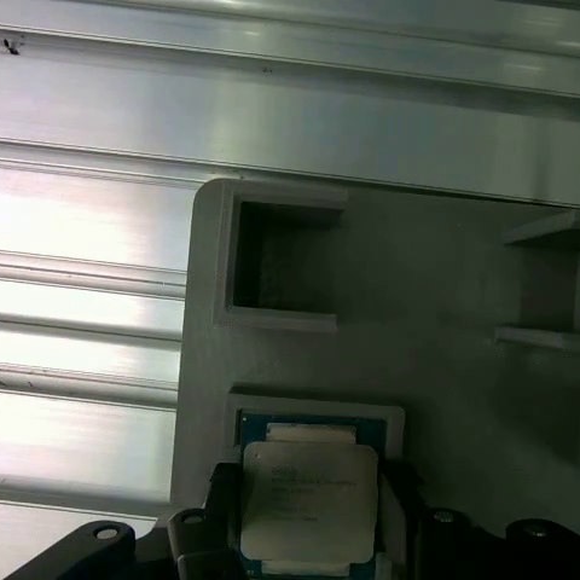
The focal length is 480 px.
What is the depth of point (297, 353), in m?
0.164
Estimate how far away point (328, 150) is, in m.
0.170
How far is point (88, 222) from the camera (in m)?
0.170
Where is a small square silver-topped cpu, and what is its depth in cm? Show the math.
Pixel: (309, 492)
Edges: (245, 505), (376, 509)
Size in the image = sqrt((376 - 245)^2 + (509 - 505)^2) = 131 px
True size ≈ 4.1 cm
Distance = focal length * true size / size in the image = 480 * 4.1 / 131 = 15.0 cm
